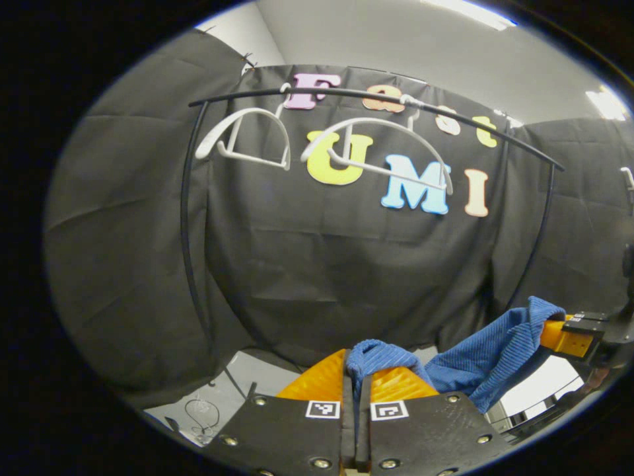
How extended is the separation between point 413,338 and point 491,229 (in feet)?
3.11

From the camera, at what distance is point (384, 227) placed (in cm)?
99.6

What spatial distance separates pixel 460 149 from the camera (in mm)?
900

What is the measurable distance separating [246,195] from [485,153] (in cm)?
137.4

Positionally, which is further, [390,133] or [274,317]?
[274,317]

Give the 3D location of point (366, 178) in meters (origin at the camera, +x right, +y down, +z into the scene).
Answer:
(0.238, -0.334, 0.983)

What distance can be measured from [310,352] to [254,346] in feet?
1.44

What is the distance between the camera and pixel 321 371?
9.9 centimetres

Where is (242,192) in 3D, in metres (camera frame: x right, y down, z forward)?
(-0.381, -0.255, 0.986)

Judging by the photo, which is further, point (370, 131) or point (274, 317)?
point (274, 317)

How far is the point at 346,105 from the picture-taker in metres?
0.96

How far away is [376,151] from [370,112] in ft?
0.93

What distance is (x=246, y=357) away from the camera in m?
1.15

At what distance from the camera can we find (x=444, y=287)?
1.03 meters

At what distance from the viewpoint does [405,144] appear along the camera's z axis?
0.96 metres

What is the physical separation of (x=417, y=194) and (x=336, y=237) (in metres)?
0.49

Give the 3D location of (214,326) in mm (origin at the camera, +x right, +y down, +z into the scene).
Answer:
(-630, 573, 1045)

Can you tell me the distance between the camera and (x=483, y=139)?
83.5cm

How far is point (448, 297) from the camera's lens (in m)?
1.05

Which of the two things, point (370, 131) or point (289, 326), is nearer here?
point (370, 131)

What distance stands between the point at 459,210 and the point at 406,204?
1.053 feet
